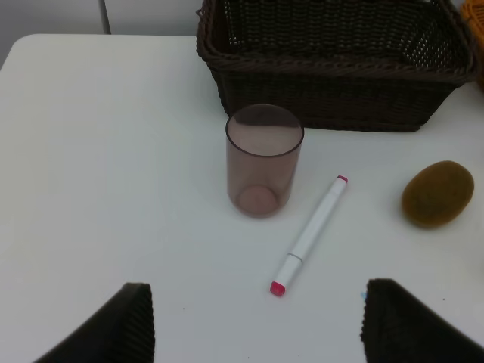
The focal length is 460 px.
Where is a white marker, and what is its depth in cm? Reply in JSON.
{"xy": [311, 234], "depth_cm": 45.2}
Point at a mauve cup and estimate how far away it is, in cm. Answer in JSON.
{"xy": [265, 159], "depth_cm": 39.5}
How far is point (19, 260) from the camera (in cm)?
43.4
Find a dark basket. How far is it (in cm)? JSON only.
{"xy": [333, 72], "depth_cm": 47.9}
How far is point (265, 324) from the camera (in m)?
0.405
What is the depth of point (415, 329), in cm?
9.2
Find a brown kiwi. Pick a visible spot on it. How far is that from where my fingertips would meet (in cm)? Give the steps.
Where the fingertips would meet: at (258, 296), depth ≈ 12.4 cm
Brown kiwi: at (437, 193), depth ≈ 45.9 cm
Ahead = object depth - fingertip depth = 45.9 - 12.4 = 33.5 cm
Right of the fingertips ≈ 18.7 cm
Down from the fingertips ≈ -2.1 cm
Distance = √(ahead² + right² + down²) = √(33.5² + 18.7² + (-2.1)²) = 38.4 cm
